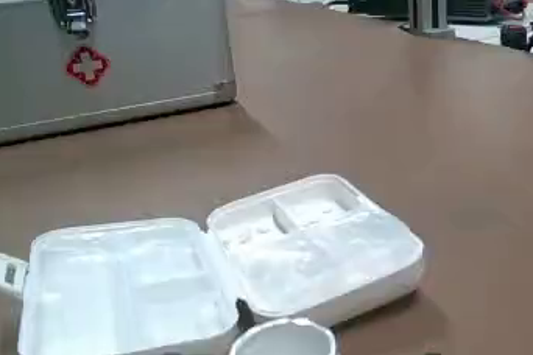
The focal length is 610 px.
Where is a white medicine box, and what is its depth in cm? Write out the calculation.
Position in the image: (114, 296)
Opposite edges: (21, 321), (418, 238)
Size in the image = √((418 - 21)² + (321 - 238)²) = 406 px
True size ≈ 15.3 cm
Distance from the camera = focal length × true size / size in the image = 610 × 15.3 / 406 = 23.0 cm
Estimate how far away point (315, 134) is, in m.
0.467
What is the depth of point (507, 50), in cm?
70.4
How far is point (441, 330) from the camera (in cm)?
23.3
